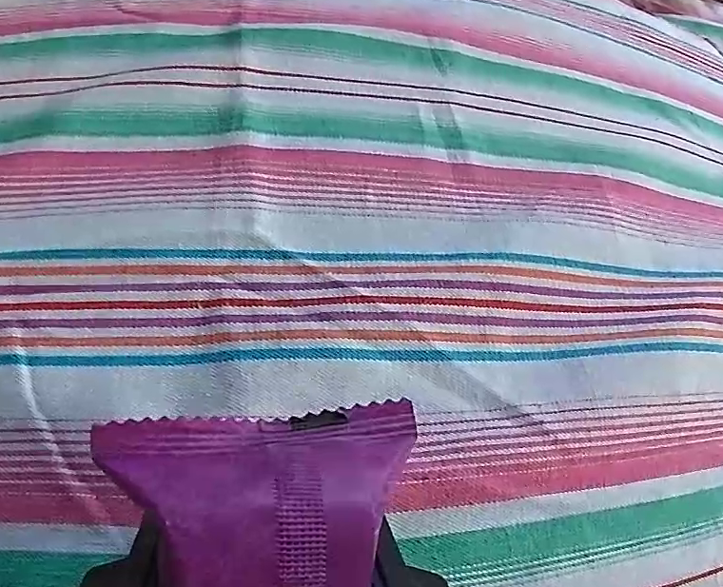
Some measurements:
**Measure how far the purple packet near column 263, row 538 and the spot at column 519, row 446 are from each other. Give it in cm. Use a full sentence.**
Taking depth into account, the purple packet near column 263, row 538 and the spot at column 519, row 446 are 7.7 cm apart.

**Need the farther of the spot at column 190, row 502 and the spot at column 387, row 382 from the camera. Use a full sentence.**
Checking the spot at column 190, row 502 against the spot at column 387, row 382, the farther from the camera turns out to be the spot at column 387, row 382.

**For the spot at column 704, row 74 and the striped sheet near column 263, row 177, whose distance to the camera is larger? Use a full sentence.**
Given the spot at column 704, row 74 and the striped sheet near column 263, row 177, the farther one from the lens is the spot at column 704, row 74.

